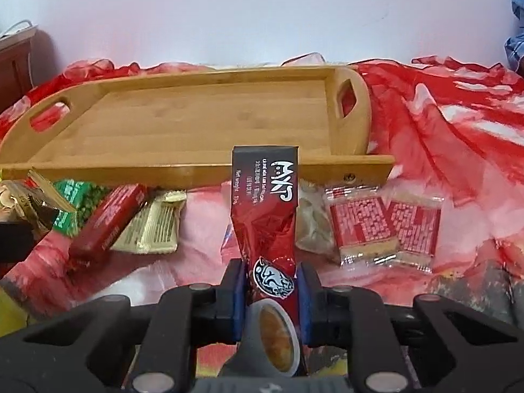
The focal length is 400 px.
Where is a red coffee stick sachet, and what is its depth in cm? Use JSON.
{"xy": [266, 217], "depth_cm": 16.3}
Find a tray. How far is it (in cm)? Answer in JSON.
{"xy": [179, 169], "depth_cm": 28.7}
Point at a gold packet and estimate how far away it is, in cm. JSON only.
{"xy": [152, 227], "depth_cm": 25.2}
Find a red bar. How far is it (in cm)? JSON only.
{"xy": [110, 225], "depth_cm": 24.7}
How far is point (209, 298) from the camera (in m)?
0.10
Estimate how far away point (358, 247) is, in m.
0.23
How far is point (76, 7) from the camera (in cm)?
70.6
